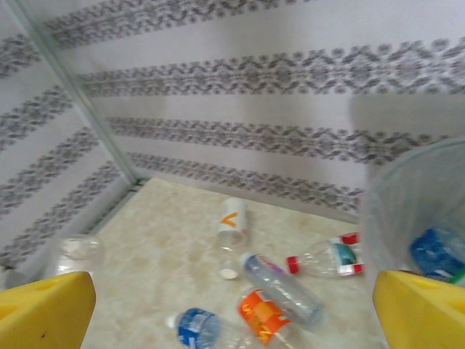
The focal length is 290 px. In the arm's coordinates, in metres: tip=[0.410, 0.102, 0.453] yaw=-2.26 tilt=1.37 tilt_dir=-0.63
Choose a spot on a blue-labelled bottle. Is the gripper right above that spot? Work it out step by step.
Blue-labelled bottle: at (437, 251)
Spot straight below the gripper: below the image
Offset right in the image ≈ 0.196 m
Offset up in the image ≈ 0.181 m
Image right, in the arm's axes = (cos(yaw), sin(yaw)) = (cos(-2.26), sin(-2.26)) = (-0.636, -0.772)
Image up, in the arm's axes = (-sin(yaw), cos(yaw)) = (0.772, -0.636)
Move = offset right × image right + offset up × image up = 0.196 × (-0.636, -0.772) + 0.181 × (0.772, -0.636) = (0.015, -0.266) m
Target = tip + move = (0.410, 0.102) + (0.015, -0.266) = (0.425, -0.164) m
Length of the move = √(0.015² + (-0.266)²) = 0.266 m
Lined up (within 0.02 m)? 0.266 ≥ 0.02, so no
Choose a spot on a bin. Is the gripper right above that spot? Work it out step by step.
Bin: at (406, 203)
Spot straight below the gripper: below the image
Offset right in the image ≈ 0.166 m
Offset up in the image ≈ 0.211 m
Image right, in the arm's axes = (cos(yaw), sin(yaw)) = (cos(-2.26), sin(-2.26)) = (-0.636, -0.772)
Image up, in the arm's axes = (-sin(yaw), cos(yaw)) = (0.772, -0.636)
Move = offset right × image right + offset up × image up = 0.166 × (-0.636, -0.772) + 0.211 × (0.772, -0.636) = (0.057, -0.262) m
Target = tip + move = (0.410, 0.102) + (0.057, -0.262) = (0.467, -0.160) m
Length of the move = √(0.057² + (-0.262)²) = 0.268 m
Lined up (within 0.02 m)? 0.268 ≥ 0.02, so no
